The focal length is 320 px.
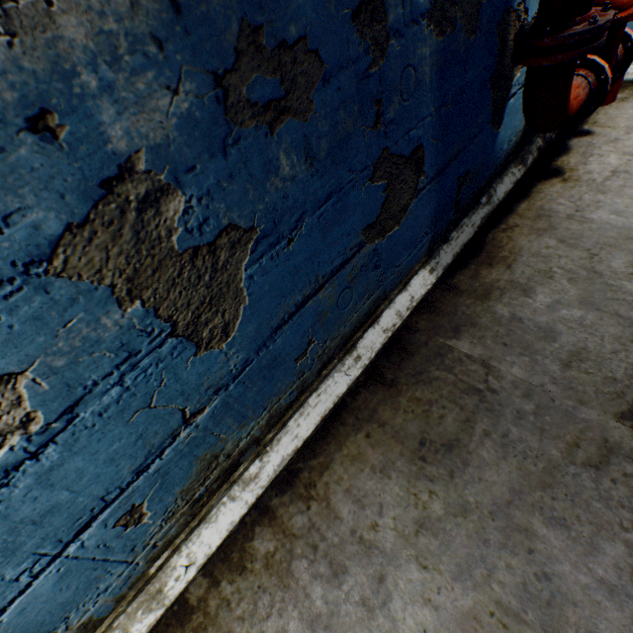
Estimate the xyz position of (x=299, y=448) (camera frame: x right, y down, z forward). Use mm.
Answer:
(-84, 638, 1528)

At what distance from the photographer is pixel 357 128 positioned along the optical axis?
110 cm

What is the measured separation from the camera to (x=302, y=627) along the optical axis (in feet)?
3.74

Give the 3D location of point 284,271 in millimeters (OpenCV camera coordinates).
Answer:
(-114, -160, 1123)

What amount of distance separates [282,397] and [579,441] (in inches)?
48.2

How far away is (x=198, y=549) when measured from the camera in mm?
1315

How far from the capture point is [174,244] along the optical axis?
81 cm

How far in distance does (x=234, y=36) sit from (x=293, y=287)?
71 centimetres

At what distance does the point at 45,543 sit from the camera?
2.87ft

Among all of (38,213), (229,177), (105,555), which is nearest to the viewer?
(38,213)

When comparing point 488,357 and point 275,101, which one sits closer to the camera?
point 275,101

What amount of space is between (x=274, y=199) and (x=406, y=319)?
1.16 meters

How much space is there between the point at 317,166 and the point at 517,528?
57.7 inches

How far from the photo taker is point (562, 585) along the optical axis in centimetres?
104

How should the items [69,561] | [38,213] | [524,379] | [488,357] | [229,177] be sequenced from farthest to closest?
[488,357]
[524,379]
[69,561]
[229,177]
[38,213]

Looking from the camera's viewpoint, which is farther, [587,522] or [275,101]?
[587,522]

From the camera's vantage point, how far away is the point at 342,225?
1252 millimetres

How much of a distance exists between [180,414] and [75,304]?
19.5 inches

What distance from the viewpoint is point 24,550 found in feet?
2.76

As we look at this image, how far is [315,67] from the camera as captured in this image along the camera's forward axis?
895mm

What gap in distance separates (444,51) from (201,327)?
144 centimetres

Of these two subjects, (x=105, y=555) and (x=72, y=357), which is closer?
(x=72, y=357)

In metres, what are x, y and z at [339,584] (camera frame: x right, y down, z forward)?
(0.09, 1.01, 1.19)
